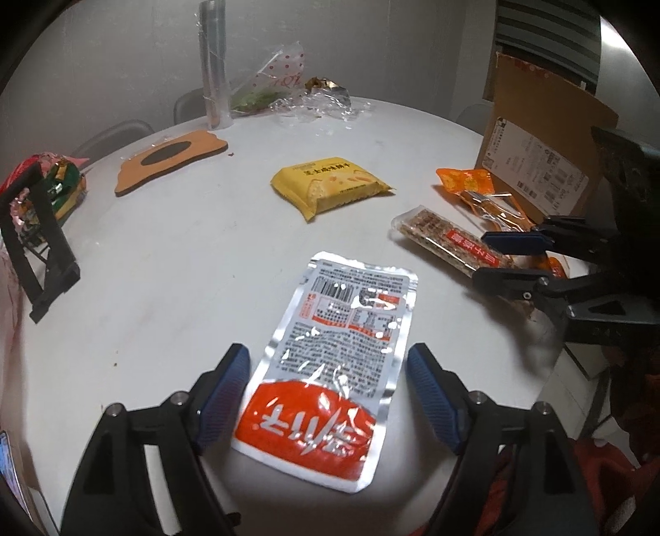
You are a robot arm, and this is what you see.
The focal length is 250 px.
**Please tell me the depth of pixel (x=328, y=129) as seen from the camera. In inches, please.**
~15.1 in

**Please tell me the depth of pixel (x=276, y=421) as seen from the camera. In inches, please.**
~3.9 in

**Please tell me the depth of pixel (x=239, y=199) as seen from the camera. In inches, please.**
~8.8 in

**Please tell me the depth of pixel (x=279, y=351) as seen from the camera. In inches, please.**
~5.0 in

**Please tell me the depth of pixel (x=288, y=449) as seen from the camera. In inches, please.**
~3.6 in

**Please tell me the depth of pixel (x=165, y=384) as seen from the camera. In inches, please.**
~4.3 in

